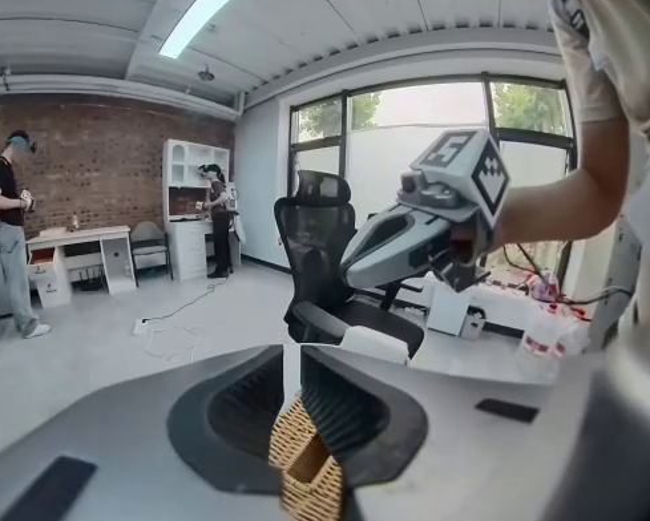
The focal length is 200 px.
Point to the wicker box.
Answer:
[310, 488]

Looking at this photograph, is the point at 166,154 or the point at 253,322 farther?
the point at 166,154

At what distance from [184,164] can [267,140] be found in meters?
1.314

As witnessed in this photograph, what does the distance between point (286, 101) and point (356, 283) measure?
3341mm

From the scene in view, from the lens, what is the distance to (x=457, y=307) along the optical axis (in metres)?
1.612

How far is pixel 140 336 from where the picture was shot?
3.764 feet

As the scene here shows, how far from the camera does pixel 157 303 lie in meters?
1.648

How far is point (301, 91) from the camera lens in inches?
85.82

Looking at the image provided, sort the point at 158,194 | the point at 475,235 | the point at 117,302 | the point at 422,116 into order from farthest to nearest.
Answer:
the point at 158,194 > the point at 422,116 > the point at 117,302 > the point at 475,235

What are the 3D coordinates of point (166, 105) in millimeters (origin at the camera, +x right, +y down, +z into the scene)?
(-2268, -2302, 1877)

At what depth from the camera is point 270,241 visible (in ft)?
9.995

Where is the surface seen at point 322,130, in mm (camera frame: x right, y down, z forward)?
(10, -1855, 2541)

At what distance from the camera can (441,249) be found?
0.597 ft

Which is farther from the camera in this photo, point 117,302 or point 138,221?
point 138,221

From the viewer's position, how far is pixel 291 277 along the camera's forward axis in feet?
9.434

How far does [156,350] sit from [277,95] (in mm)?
3488

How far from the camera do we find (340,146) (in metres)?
2.405

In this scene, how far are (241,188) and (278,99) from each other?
1603 mm
